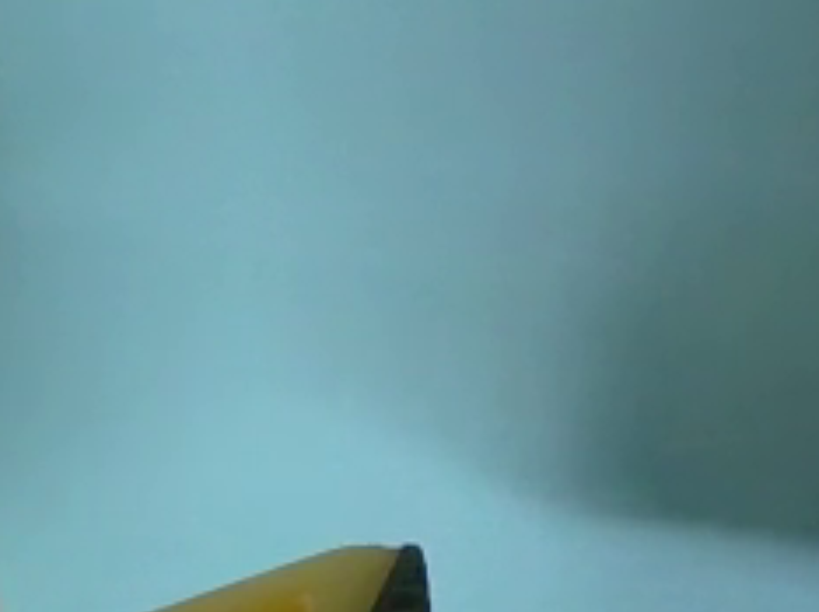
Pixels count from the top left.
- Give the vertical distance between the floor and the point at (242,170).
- 0.0 cm
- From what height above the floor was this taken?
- 6.9 cm
